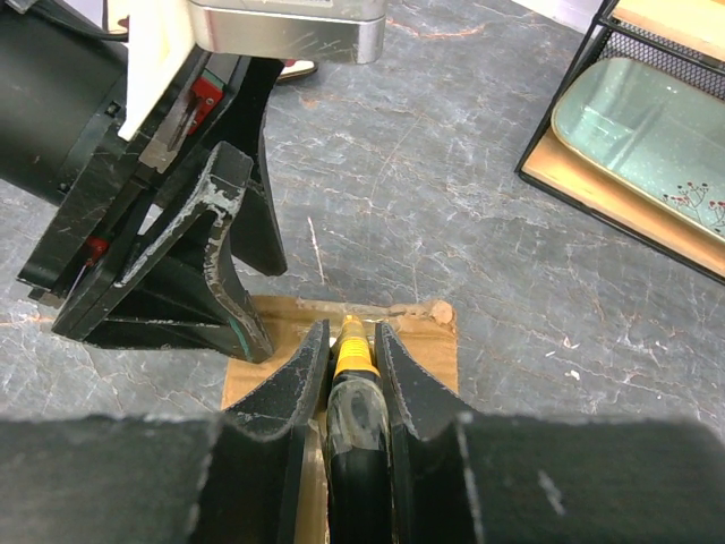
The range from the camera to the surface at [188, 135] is 5.2 in.
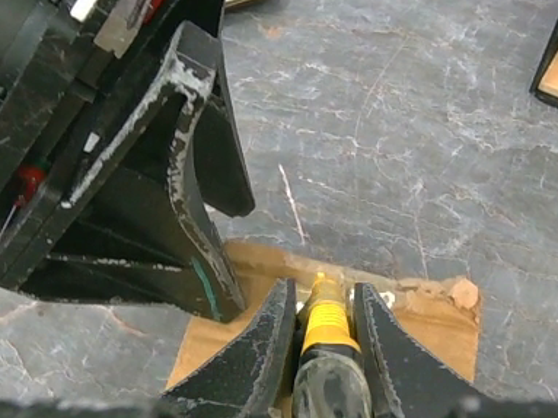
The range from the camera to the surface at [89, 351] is 14.5 in.
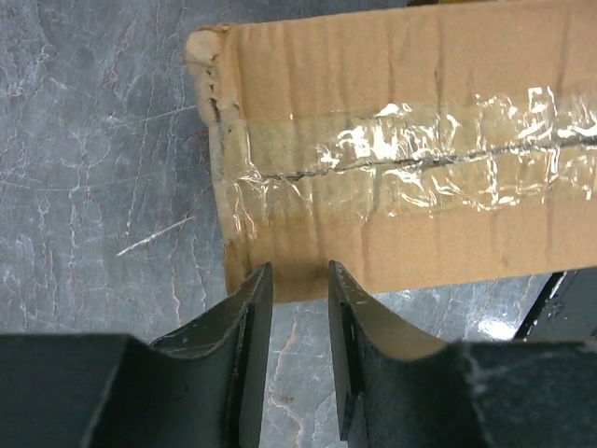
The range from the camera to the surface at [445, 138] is 5.8 in.
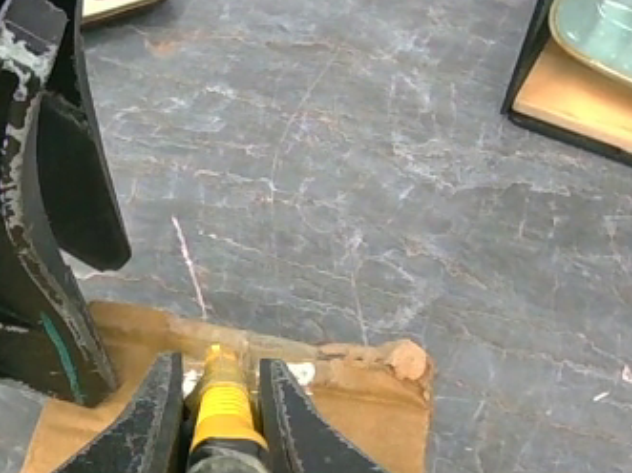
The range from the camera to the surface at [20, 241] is 6.1 in.
